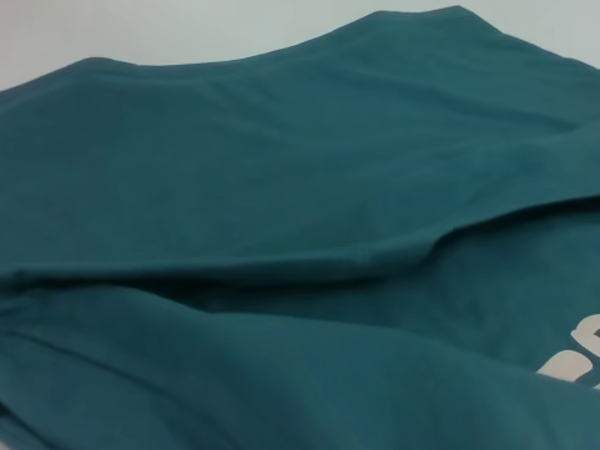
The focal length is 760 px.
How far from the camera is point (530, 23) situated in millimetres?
699

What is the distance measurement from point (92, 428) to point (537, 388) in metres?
0.150

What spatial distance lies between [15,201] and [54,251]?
5.0 centimetres

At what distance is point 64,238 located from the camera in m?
0.341

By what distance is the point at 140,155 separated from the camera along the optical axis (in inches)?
16.31

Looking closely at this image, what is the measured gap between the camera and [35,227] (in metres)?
0.346

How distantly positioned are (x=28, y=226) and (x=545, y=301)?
0.231 metres

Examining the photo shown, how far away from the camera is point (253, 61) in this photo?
54.7cm

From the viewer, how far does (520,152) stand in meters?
0.443

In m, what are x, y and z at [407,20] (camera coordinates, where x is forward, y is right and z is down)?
(0.651, 0.090, -0.172)

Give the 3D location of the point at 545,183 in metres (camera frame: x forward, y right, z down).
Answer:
(0.412, 0.131, -0.022)

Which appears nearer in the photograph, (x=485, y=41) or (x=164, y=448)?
(x=164, y=448)

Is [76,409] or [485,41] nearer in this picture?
[76,409]

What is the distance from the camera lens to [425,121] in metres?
0.474

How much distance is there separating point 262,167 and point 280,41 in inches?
8.88

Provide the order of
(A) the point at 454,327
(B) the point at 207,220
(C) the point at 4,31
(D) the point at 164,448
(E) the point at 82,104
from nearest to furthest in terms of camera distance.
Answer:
(D) the point at 164,448 → (A) the point at 454,327 → (B) the point at 207,220 → (E) the point at 82,104 → (C) the point at 4,31

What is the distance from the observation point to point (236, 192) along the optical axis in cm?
38.6

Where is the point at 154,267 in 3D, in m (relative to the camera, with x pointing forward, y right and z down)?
(0.315, -0.061, 0.018)

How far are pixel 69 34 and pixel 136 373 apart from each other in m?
0.394

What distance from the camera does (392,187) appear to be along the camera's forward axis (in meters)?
0.399

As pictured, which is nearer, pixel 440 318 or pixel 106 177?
pixel 440 318

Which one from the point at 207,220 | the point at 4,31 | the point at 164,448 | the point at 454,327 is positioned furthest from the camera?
the point at 4,31

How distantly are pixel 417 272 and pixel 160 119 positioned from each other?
20.0cm
